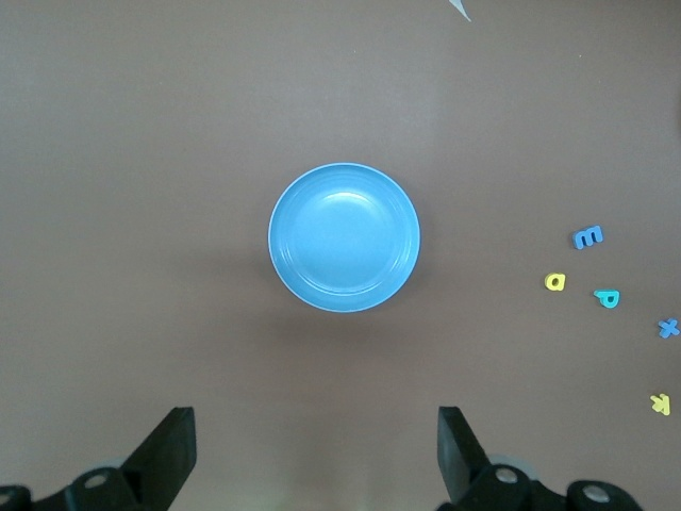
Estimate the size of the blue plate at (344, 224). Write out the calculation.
Physical span ~ 19.5 cm
Edges: (269, 237), (419, 237)
Apparent span = 419 - 269 = 150 px
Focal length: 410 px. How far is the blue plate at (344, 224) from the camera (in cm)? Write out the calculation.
Distance from the camera = focal length * physical span / apparent span = 410 * 19.5 / 150 = 53.3 cm
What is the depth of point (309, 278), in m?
0.560
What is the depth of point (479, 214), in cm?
55.7
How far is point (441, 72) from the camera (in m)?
0.522
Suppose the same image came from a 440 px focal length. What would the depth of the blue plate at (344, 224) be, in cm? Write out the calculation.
Distance from the camera = focal length * physical span / apparent span = 440 * 19.5 / 150 = 57.2 cm
